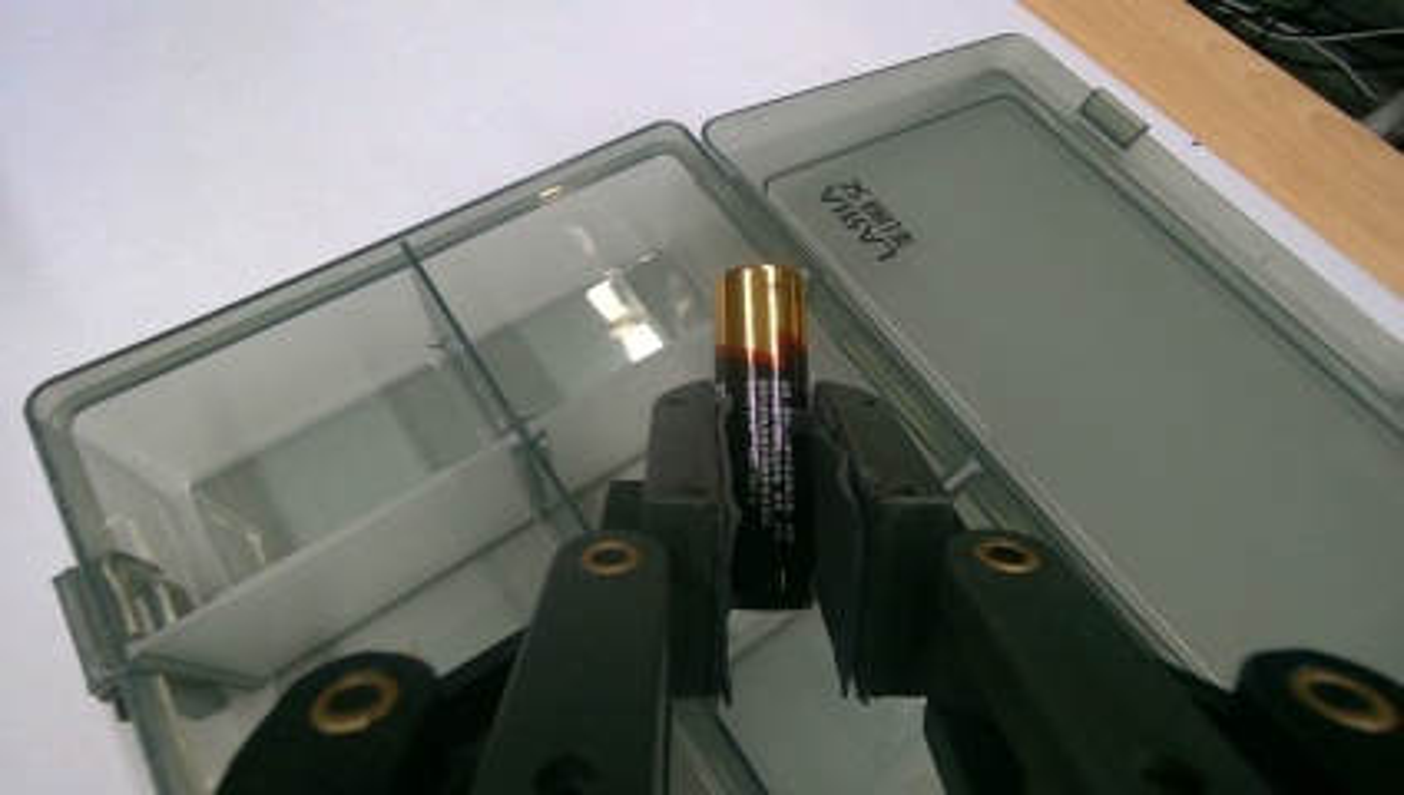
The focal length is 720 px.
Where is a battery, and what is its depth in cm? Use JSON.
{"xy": [763, 359], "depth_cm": 9.5}
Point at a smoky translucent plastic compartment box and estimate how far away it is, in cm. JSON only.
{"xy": [332, 462], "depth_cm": 15.9}
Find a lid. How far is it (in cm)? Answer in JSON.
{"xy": [1157, 372], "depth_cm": 19.0}
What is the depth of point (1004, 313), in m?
0.19
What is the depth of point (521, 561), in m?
0.15
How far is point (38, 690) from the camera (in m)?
0.14
